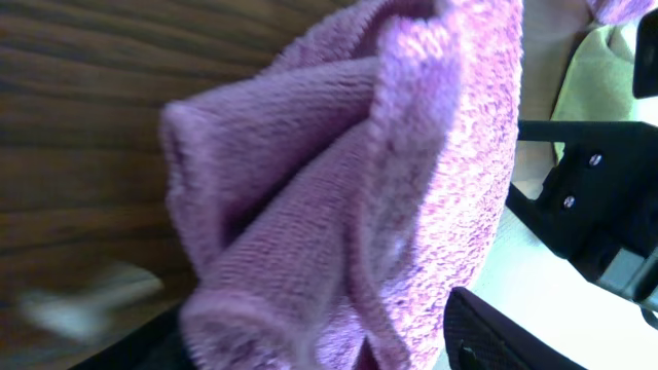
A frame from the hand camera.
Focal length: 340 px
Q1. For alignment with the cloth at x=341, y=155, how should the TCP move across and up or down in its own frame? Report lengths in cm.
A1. right 0.4 cm and up 4.0 cm

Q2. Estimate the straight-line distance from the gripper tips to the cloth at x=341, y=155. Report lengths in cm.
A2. 4.2 cm

